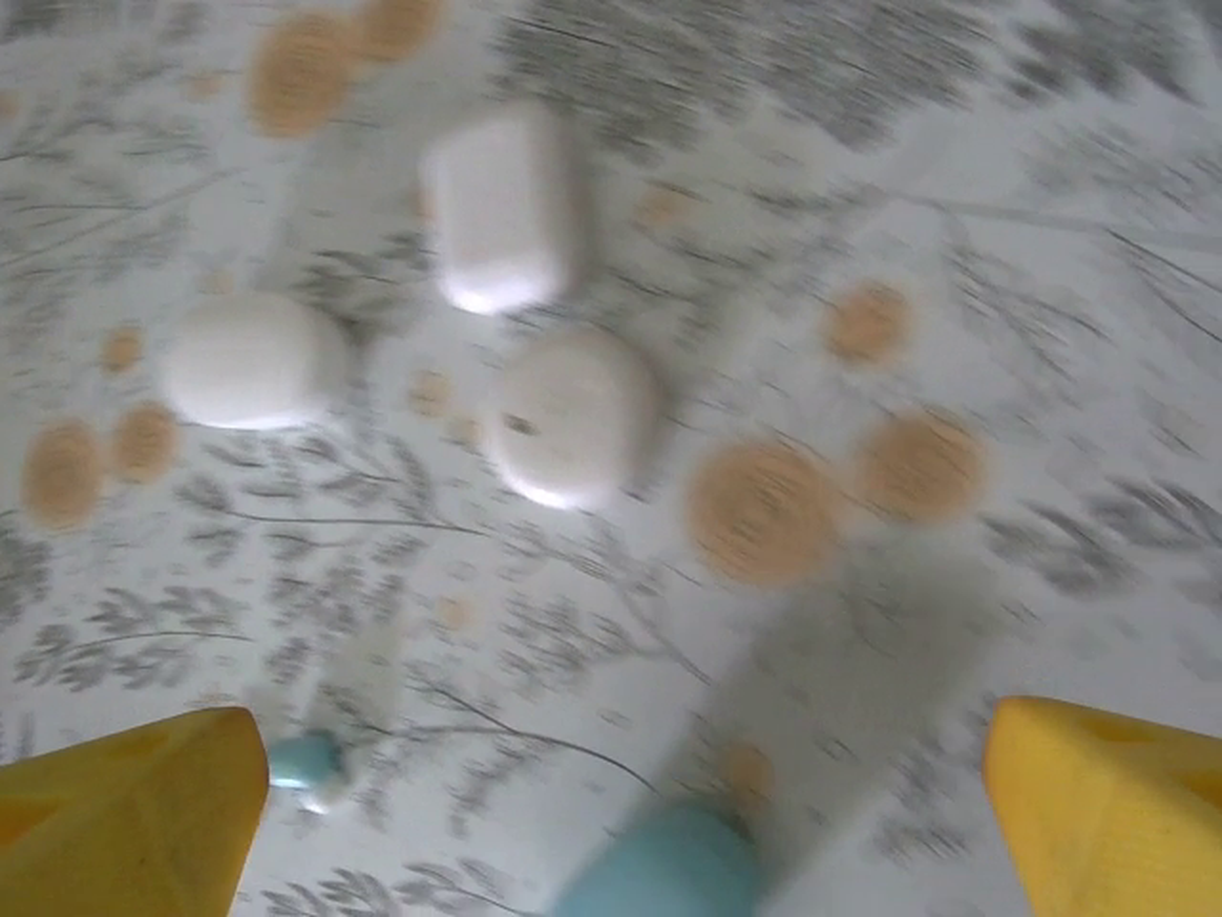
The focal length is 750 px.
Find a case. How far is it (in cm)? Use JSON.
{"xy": [503, 207], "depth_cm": 20.4}
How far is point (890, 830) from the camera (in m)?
0.179
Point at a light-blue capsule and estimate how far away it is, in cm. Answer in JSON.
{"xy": [671, 870], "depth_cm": 16.9}
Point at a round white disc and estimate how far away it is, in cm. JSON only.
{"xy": [569, 415], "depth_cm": 19.3}
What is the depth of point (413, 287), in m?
0.237
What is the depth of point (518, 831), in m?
0.209
